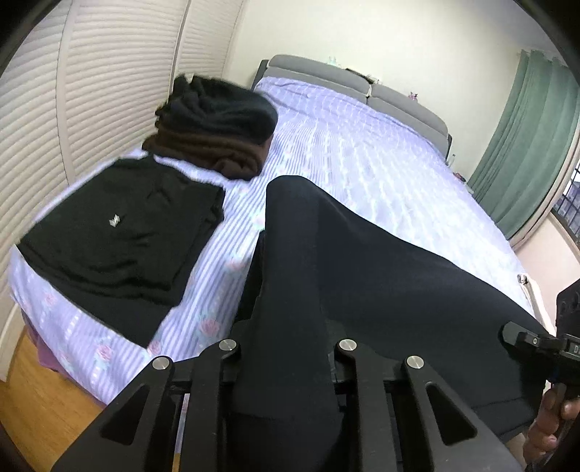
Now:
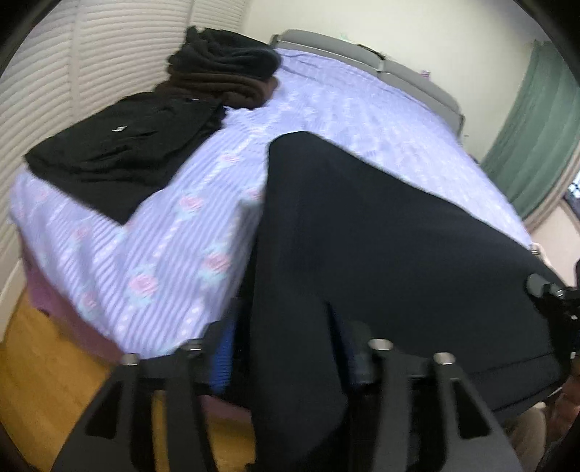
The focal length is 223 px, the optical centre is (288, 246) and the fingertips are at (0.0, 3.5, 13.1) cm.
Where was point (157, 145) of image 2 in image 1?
[162, 256]
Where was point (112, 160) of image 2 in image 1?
[117, 275]
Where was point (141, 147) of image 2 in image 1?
[145, 258]
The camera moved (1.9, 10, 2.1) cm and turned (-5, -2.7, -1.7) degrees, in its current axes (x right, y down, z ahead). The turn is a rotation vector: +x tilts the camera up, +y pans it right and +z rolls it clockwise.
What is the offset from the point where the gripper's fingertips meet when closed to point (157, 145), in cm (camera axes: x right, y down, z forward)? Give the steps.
Same point in image 1: (162, 256)
Lens distortion: too large to triangulate
Depth by eye: about 19.8 cm
Right of the camera: about -14.6 cm
Down from the camera: about -11.2 cm
From the fingertips = (right, down, depth) - fingertips = (-14.6, -11.2, 19.8) - (0.0, 3.5, 13.1) = (-14.6, -14.7, 6.7) cm
Between the fingers? no
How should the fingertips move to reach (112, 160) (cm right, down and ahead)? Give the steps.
Same point in image 1: (117, 275)
Lens distortion: too large to triangulate
Depth by eye: about 17.0 cm
Right of the camera: about -18.9 cm
Down from the camera: about -9.1 cm
From the fingertips = (right, down, depth) - fingertips = (-18.9, -9.1, 17.0) - (0.0, 3.5, 13.1) = (-18.9, -12.6, 3.9) cm
Between the fingers? no
